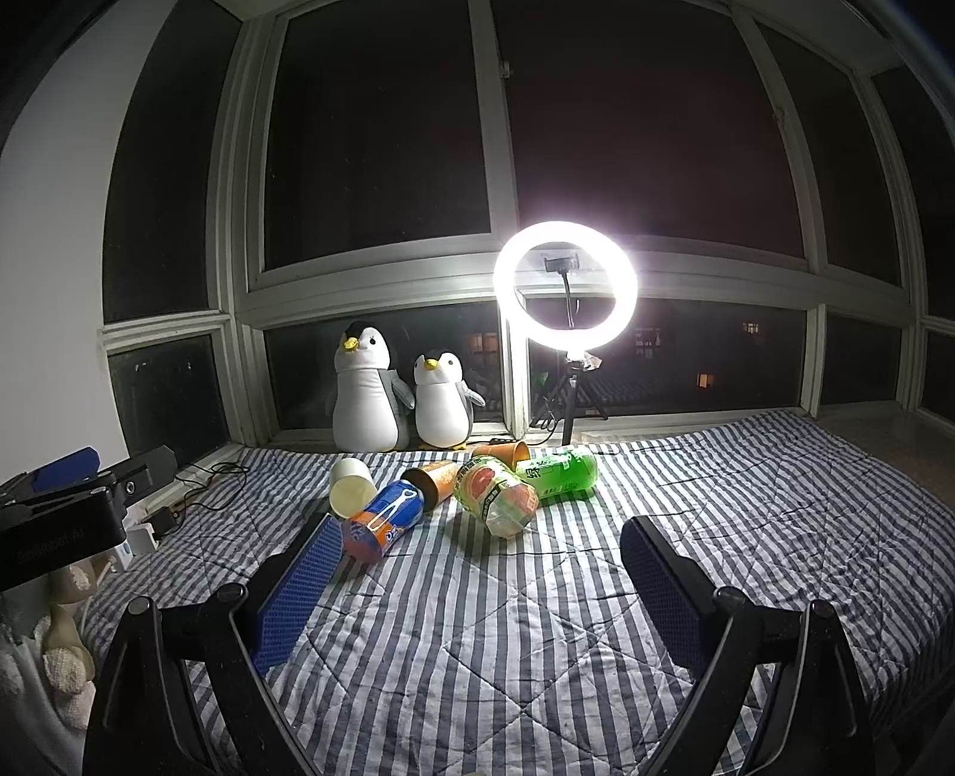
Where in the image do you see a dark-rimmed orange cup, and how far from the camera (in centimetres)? x=434, y=476, 52.0 centimeters
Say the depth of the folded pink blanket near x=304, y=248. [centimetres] No folded pink blanket in view.
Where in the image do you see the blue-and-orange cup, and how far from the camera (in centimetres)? x=382, y=521, 42.7 centimeters
